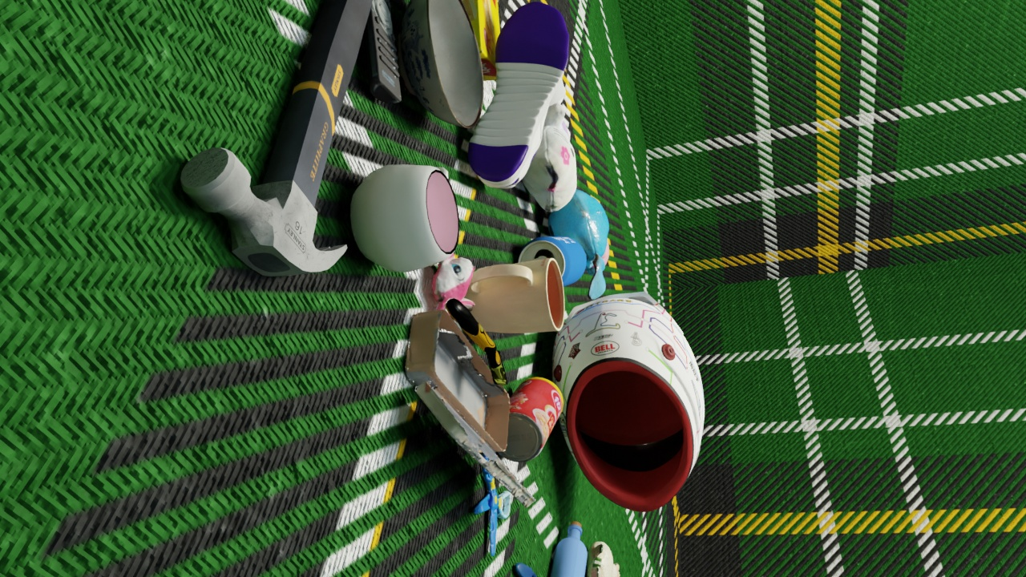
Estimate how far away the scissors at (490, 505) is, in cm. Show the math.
Edges: (482, 467), (493, 555)
Actual span across the view ≈ 10.2 cm
Span in pixels = √((493 - 482)² + (555 - 467)²) = 89 px
Focal length ≈ 740 px
Depth = focal length × actual span / span in pixels = 740 × 10.2 / 89 = 84.8 cm
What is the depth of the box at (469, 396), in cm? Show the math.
Edges: (409, 330), (534, 500)
Actual span across the view ≈ 21.4 cm
Span in pixels = √((534 - 409)² + (500 - 330)²) = 211 px
Depth = focal length × actual span / span in pixels = 740 × 21.4 / 211 = 75.1 cm
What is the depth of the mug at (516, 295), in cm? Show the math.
Edges: (466, 295), (564, 295)
Actual span across the view ≈ 11.1 cm
Span in pixels = 564 - 466 = 98 px
Depth = focal length × actual span / span in pixels = 740 × 11.1 / 98 = 83.8 cm
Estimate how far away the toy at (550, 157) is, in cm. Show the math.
Edges: (563, 100), (529, 194)
Actual span across the view ≈ 15.7 cm
Span in pixels = √((563 - 529)² + (194 - 100)²) = 100 px
Depth = focal length × actual span / span in pixels = 740 × 15.7 / 100 = 116.2 cm
